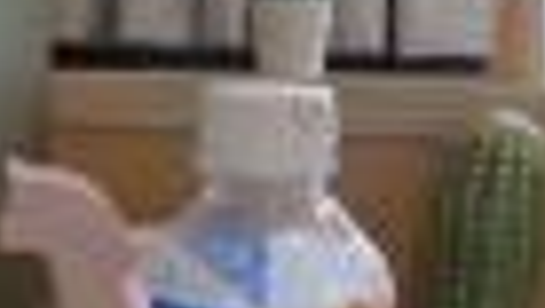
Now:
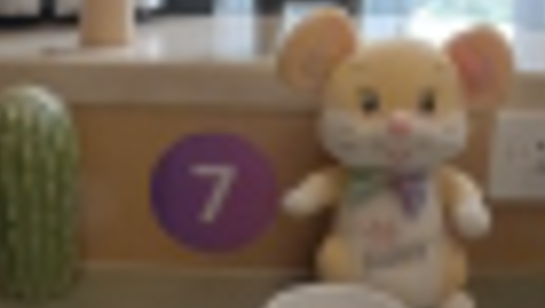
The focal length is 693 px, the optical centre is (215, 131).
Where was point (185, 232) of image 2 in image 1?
out of view
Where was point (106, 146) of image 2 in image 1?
out of view
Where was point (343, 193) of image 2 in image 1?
out of view
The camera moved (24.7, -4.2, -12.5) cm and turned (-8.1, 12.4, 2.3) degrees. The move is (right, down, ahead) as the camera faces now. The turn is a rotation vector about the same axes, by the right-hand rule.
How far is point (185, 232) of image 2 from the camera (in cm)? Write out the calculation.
Match in image 1: out of view, so can't triangulate
Depth by eye ≈ 65.1 cm
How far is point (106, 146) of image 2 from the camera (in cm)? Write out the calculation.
Match in image 1: out of view, so can't triangulate
Depth by eye ≈ 63.1 cm
